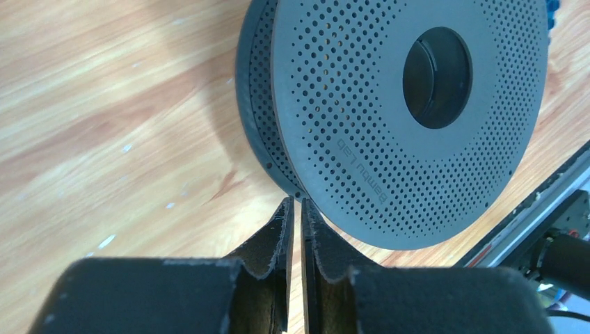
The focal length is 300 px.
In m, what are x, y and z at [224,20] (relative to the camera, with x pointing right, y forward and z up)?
(-0.044, 0.172, 0.086)

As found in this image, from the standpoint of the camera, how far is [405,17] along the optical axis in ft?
0.467

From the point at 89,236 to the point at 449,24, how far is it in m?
0.222

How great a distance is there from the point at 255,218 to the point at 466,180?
0.135 meters

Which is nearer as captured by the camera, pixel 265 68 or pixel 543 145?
pixel 265 68

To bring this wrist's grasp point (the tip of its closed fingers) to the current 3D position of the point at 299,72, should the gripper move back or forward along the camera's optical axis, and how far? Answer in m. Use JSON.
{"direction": "back", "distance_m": 0.023}

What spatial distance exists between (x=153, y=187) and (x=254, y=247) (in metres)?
0.113

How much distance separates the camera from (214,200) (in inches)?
7.47

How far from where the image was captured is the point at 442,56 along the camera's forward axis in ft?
0.552

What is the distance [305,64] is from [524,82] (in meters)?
0.148

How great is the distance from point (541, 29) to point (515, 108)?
4.8cm

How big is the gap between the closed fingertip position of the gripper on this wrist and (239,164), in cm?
6.1

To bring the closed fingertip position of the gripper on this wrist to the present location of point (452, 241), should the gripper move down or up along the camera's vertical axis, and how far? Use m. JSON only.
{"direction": "down", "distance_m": 0.054}

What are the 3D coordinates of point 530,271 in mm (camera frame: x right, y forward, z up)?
(277, 358, -122)

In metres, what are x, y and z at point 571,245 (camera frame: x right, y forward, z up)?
(0.303, 0.332, -0.085)

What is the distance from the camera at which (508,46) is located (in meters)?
0.172

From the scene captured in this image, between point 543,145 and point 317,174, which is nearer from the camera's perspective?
point 317,174

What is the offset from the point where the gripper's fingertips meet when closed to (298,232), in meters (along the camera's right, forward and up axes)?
(0.000, 0.069, -0.028)

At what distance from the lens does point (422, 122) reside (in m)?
0.168

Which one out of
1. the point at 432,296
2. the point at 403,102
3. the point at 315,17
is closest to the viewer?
the point at 432,296

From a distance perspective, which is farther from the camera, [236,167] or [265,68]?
[236,167]

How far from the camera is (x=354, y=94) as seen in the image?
0.455 ft

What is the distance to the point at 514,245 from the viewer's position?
349mm

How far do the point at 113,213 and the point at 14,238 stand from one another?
0.144ft

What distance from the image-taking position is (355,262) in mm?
78

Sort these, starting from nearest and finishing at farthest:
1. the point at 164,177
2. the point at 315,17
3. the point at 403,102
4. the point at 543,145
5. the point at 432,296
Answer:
the point at 432,296, the point at 315,17, the point at 403,102, the point at 164,177, the point at 543,145

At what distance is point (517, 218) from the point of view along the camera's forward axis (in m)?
0.349
